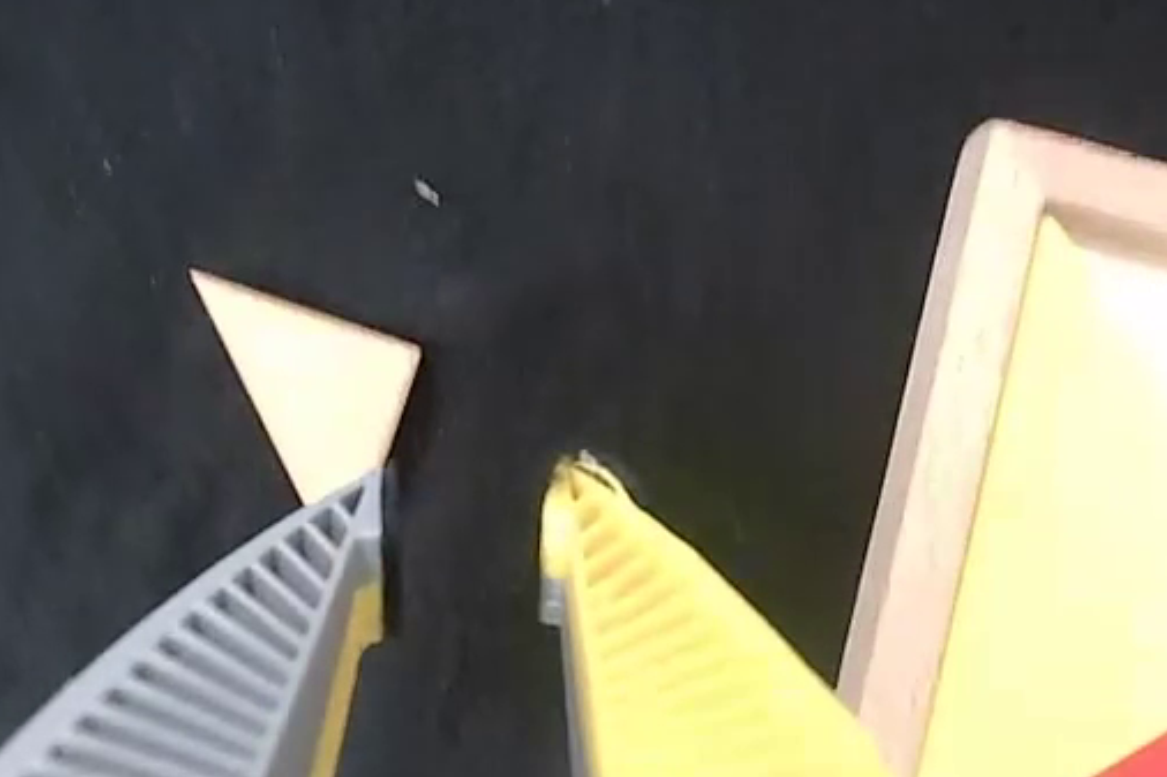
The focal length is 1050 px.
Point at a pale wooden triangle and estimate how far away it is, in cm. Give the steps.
Pixel: (317, 376)
Edge pixels: (245, 389), (368, 328)
Size in pixels = √((368 - 245)² + (389 - 328)²) = 137 px
Actual size ≈ 2.0 cm
Depth = focal length · actual size / size in pixels = 1050 · 2.0 / 137 = 15.3 cm
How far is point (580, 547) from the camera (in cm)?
12.1
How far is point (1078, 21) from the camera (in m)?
0.159
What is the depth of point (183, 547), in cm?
15.3
